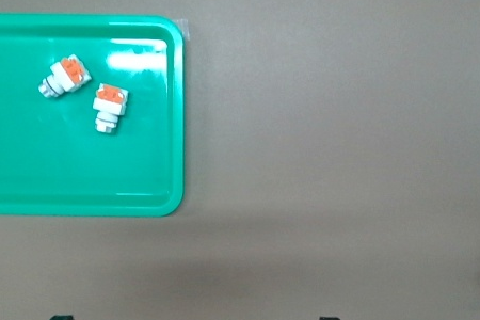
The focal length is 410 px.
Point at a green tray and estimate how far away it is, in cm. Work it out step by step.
Pixel: (20, 152)
Edges: (54, 213), (56, 15)
Size in the image = √((56 − 54)² + (213 − 15)²) = 198 px
Actual size ≈ 26.0 cm
Depth = focal length × actual size / size in the image = 410 × 26.0 / 198 = 53.8 cm
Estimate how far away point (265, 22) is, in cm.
55.5
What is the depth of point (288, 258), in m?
0.60
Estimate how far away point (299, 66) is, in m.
0.56
